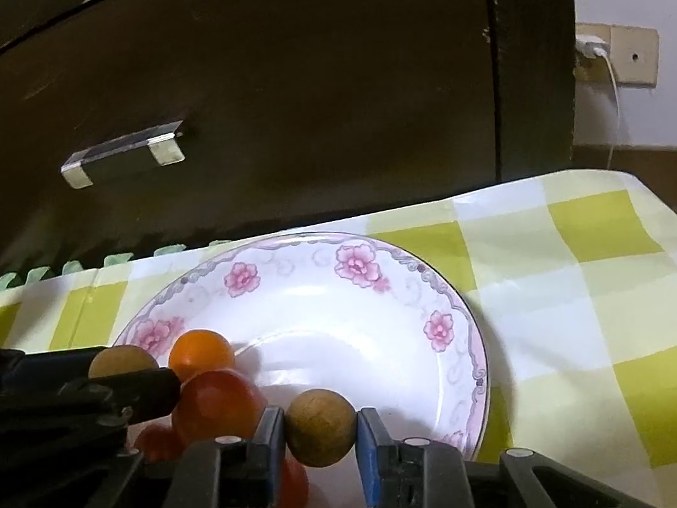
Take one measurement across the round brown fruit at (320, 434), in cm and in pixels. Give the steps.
True span ~ 2.4 cm
Opposite edges: (320, 388), (320, 467)
Span in pixels = 467 - 388 = 79 px
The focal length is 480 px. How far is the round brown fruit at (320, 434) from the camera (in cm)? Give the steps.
Depth = focal length * true span / span in pixels = 480 * 2.4 / 79 = 14.6 cm
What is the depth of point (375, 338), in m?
0.226
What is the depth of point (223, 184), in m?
0.294
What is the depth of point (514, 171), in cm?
26.4
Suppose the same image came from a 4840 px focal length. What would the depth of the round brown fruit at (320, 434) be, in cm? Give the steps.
Depth = focal length * true span / span in pixels = 4840 * 2.4 / 79 = 147.0 cm
